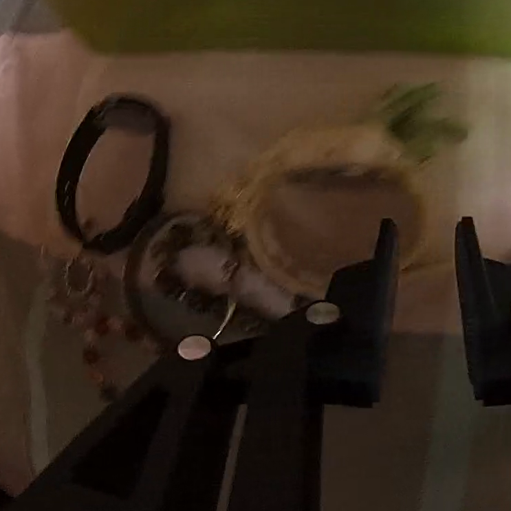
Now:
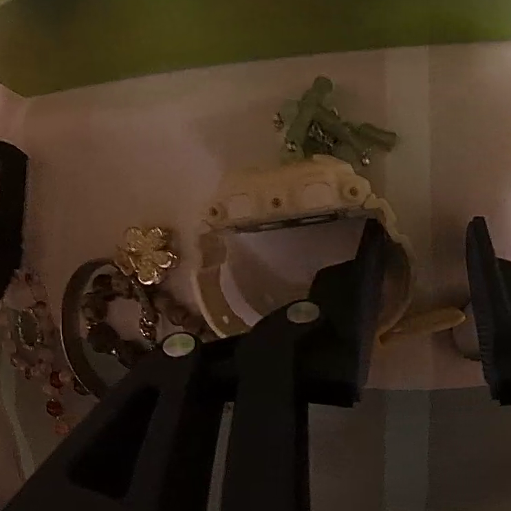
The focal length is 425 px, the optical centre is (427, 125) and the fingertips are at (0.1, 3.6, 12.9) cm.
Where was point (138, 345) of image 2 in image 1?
[209, 292]
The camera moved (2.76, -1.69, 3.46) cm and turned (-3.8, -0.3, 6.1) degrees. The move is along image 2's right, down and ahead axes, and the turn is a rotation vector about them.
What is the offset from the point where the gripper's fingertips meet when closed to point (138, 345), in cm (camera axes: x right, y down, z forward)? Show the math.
In image 1: (209, 292)
Lens distortion: too large to triangulate
Depth by eye ≈ 11.6 cm
Right of the camera ≈ -10.9 cm
Down from the camera ≈ 8.3 cm
Offset = (right, down, depth) − fingertips = (-10.9, 8.3, 11.6) − (0.1, 3.6, 12.9) = (-11.0, 4.7, -1.3) cm
Would closing now pinch that exact spot? no
